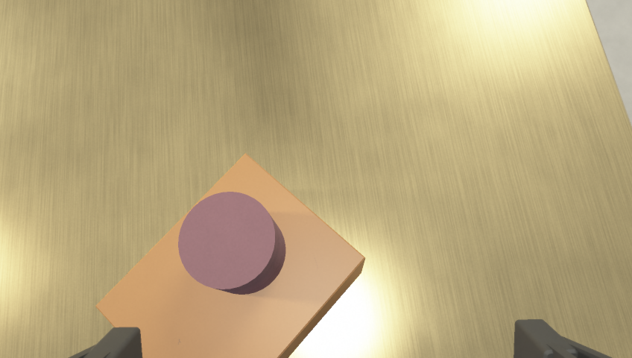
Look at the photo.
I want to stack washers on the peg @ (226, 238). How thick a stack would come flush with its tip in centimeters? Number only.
3
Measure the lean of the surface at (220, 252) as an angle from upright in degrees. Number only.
90
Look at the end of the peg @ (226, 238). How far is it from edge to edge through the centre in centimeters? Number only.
3
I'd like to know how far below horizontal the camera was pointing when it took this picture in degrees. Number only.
72
